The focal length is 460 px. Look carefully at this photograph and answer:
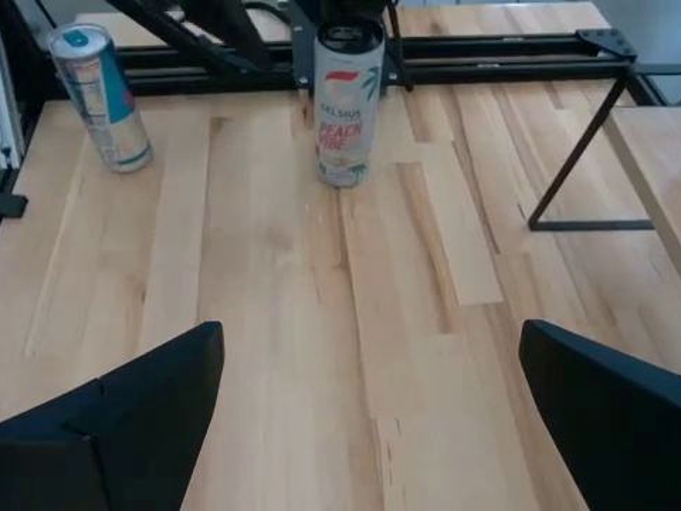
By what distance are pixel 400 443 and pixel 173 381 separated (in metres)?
0.30

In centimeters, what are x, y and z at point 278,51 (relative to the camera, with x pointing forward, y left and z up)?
(57.3, 7.7, 25.5)

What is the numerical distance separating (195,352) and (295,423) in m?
0.28

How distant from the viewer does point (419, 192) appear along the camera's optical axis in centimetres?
48.1

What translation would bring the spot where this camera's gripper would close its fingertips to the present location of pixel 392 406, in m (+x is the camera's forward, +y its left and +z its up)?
(0.250, -0.032, -0.099)

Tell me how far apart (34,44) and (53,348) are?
1.111 ft

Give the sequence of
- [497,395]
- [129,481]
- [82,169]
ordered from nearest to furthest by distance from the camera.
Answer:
1. [129,481]
2. [497,395]
3. [82,169]

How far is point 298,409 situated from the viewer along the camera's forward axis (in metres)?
0.35

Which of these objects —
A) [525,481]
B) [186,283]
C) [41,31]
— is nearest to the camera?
[525,481]

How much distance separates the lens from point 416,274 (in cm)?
42.6

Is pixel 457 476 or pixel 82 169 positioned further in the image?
pixel 82 169

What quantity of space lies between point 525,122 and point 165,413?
56.4 cm

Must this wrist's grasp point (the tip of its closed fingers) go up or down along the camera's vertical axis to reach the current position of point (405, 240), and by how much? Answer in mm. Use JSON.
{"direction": "up", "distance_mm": 34}

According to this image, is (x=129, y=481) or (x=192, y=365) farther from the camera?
(x=192, y=365)

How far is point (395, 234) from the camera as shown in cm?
45.0

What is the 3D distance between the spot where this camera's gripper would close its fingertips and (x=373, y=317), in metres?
0.29

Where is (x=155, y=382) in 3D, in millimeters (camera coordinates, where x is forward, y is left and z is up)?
(73, 30, -21)

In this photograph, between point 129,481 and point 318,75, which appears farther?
point 318,75

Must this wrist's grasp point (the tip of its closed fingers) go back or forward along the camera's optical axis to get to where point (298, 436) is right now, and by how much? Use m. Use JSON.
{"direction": "forward", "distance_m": 0.234}

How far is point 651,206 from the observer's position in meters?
0.30

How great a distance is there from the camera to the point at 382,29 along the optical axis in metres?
0.37

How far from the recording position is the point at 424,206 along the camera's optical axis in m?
0.47

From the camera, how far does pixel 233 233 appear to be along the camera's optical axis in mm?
443

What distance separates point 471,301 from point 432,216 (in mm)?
99

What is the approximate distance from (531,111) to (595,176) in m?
0.11

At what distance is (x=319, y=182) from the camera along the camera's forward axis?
483 millimetres

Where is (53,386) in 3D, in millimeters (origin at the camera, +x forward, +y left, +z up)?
(355, 226, -103)
